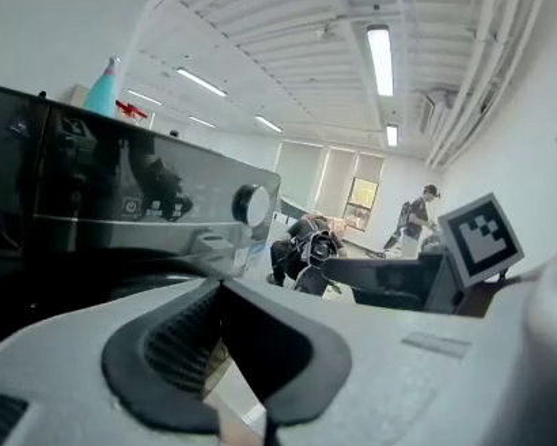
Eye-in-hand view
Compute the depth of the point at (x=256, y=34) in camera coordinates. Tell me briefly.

Estimated at 1.95 metres.

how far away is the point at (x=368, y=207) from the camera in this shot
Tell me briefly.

That's 5.73 metres.

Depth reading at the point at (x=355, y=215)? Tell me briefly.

Looks like 5.91 metres.

